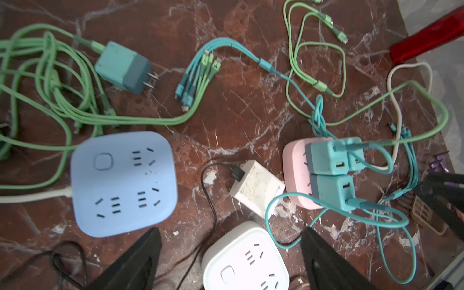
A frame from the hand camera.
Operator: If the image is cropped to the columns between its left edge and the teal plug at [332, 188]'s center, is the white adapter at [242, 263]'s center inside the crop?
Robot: yes
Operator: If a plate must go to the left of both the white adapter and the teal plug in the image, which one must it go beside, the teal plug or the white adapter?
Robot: the white adapter
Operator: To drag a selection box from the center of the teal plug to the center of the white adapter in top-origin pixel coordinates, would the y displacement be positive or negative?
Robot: positive
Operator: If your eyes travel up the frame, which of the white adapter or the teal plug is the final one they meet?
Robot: the teal plug
